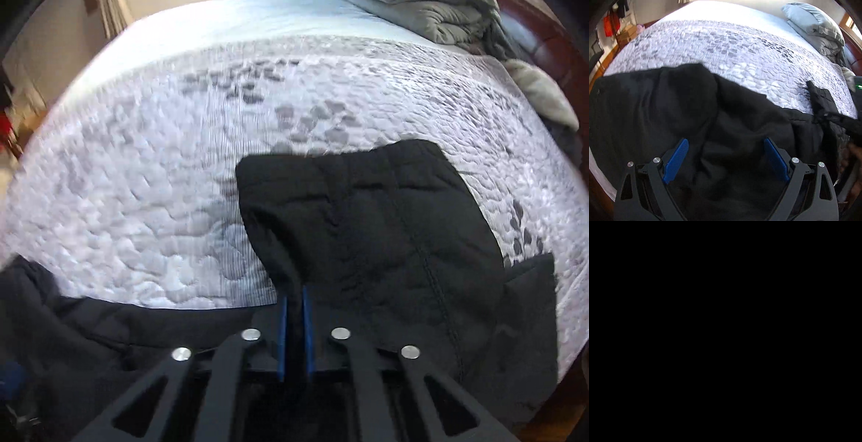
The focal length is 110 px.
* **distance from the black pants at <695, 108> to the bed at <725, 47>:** 23 centimeters
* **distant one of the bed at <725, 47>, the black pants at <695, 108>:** The bed
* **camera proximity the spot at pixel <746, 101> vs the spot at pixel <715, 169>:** The spot at pixel <715, 169>
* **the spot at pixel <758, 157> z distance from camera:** 11 centimeters
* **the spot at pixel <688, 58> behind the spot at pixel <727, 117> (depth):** 8 centimeters
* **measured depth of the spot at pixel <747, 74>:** 22 centimeters
